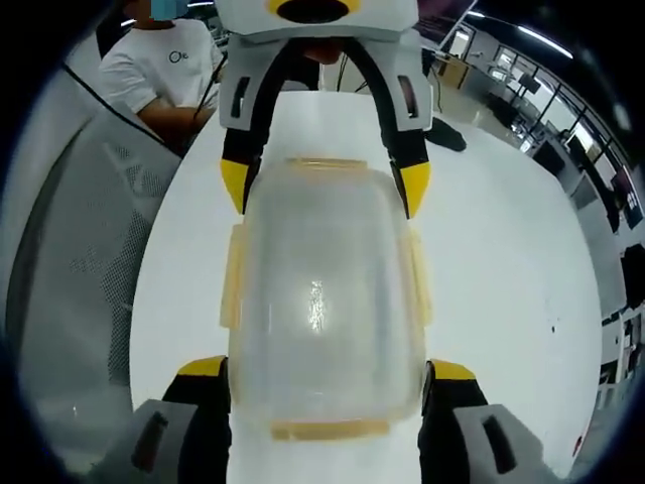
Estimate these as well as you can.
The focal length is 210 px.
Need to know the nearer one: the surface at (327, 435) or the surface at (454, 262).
the surface at (327, 435)

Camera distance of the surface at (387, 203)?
0.168 m

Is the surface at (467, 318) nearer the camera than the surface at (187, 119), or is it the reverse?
the surface at (467, 318)

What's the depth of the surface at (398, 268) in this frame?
0.156 m

